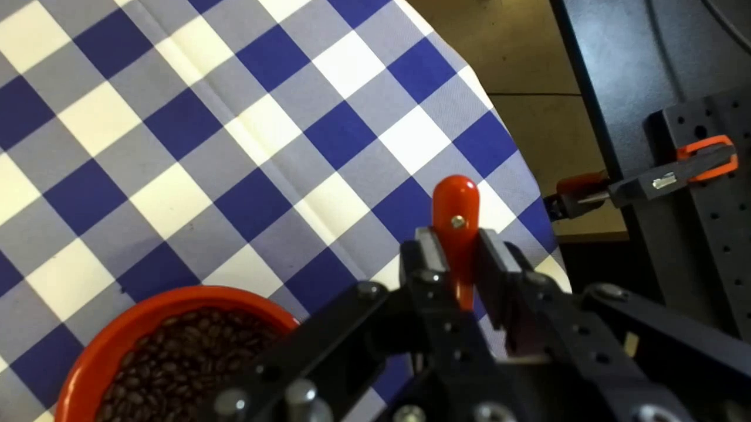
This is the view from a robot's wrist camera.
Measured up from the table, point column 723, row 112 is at 46 mm.
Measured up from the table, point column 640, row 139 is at 35 mm.
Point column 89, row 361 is 57 mm above the table.
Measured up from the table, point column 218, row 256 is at 0 mm.
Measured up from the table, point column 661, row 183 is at 72 mm.
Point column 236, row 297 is 50 mm above the table.
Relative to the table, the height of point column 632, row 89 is 36 mm.
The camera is 334 mm above the table.
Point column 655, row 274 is 34 mm above the table.
